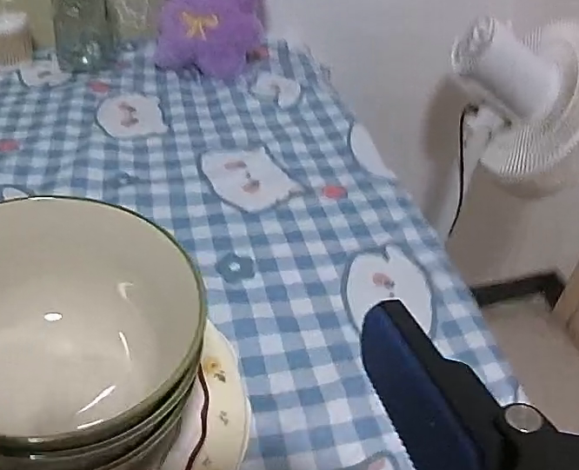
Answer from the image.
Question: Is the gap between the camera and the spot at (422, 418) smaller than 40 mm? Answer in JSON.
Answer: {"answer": false}

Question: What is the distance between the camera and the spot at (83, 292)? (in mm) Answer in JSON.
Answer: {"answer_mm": 223}

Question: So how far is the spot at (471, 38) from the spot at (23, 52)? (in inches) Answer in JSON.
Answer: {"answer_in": 24.7}

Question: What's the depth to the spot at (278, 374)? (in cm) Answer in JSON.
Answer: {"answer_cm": 32.9}

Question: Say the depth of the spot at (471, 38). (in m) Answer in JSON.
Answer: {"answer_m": 0.713}

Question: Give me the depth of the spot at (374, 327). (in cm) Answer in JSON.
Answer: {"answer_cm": 11.3}

